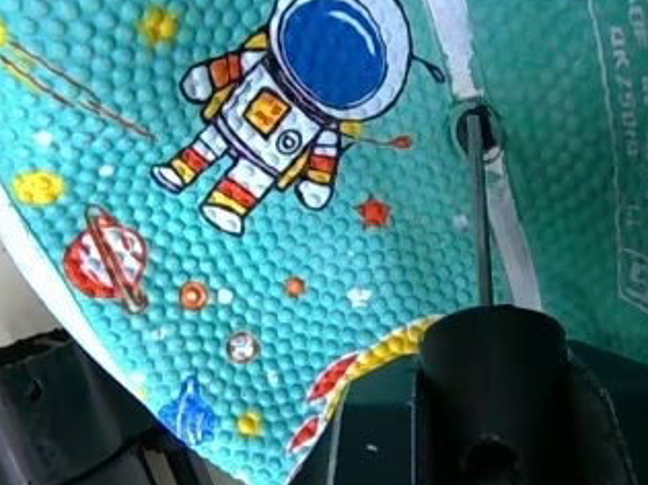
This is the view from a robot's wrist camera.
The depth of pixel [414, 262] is 125 millimeters.
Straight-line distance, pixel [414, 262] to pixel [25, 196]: 55 millimeters.
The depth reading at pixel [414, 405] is 80 millimeters.
